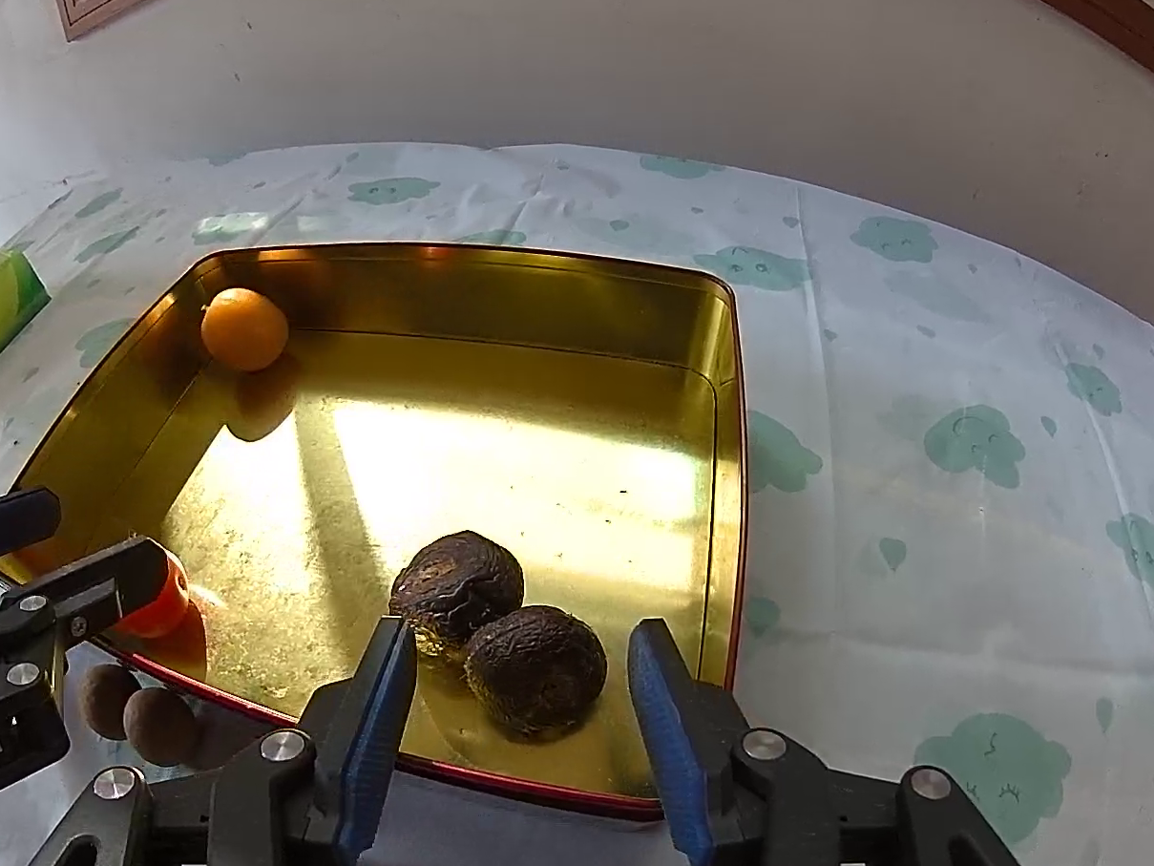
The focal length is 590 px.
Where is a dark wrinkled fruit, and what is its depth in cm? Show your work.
Pixel: (536, 664)
Edges: (478, 700), (598, 640)
Apparent size = sqrt((598 - 478)**2 + (700 - 640)**2) = 134 px
True size ~ 3.4 cm
Distance = focal length * true size / apparent size = 590 * 3.4 / 134 = 15.0 cm
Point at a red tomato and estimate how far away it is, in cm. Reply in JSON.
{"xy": [155, 621], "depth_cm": 15.9}
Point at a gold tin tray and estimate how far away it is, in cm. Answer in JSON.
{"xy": [553, 406], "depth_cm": 22.5}
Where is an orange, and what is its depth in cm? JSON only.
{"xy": [245, 332], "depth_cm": 23.8}
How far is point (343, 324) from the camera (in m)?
0.26
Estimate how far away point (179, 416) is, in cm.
23.7
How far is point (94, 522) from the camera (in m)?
0.20
